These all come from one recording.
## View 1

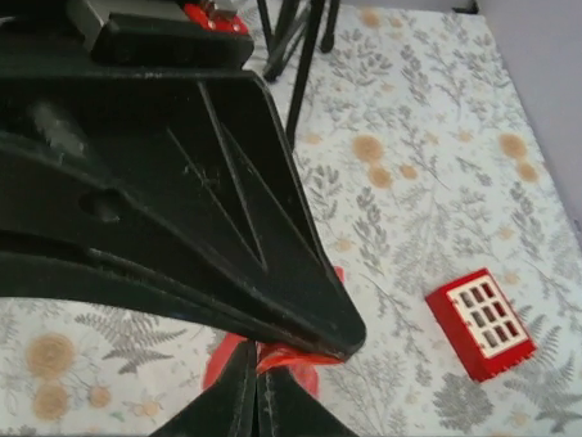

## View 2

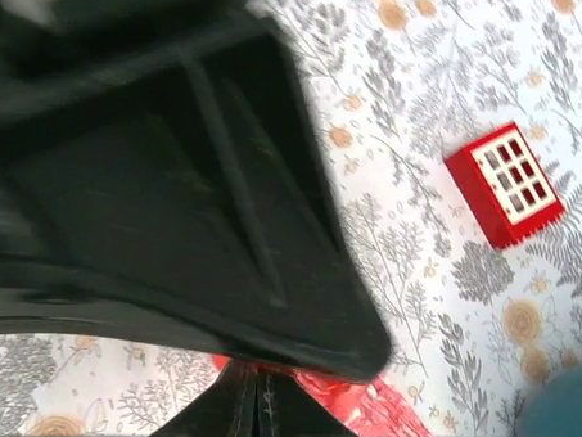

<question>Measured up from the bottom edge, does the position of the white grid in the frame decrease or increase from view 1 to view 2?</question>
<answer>increase</answer>
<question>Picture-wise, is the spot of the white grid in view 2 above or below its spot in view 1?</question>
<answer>above</answer>
